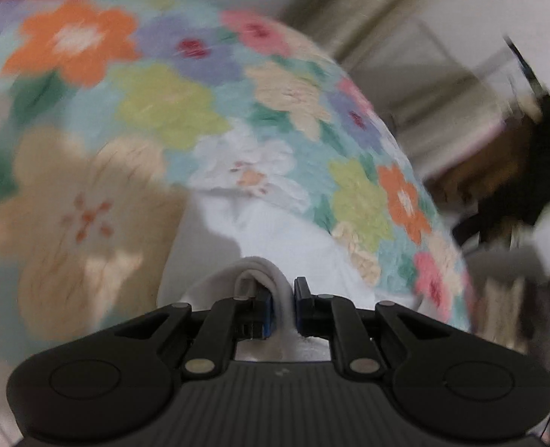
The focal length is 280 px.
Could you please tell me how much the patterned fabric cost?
The photo can't show its price.
What distance separates the surface at x=163, y=79 from the camera?
0.251 metres
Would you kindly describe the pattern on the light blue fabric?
It has large flowers in colours such as orange, pink, purple, yellow-green and white.
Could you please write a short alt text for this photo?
A black gripper pinches a fold of white fabric above a colourful floral cloth.
How far into the scene is the point located at x=277, y=235, counting from the camera?
0.234 metres
Depth estimate for the flowered quilt located at x=157, y=99, please.
0.236 metres
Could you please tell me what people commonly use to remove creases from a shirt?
A clothes iron or steamer.
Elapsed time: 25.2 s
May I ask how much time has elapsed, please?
The elapsed time is 25.2 seconds.
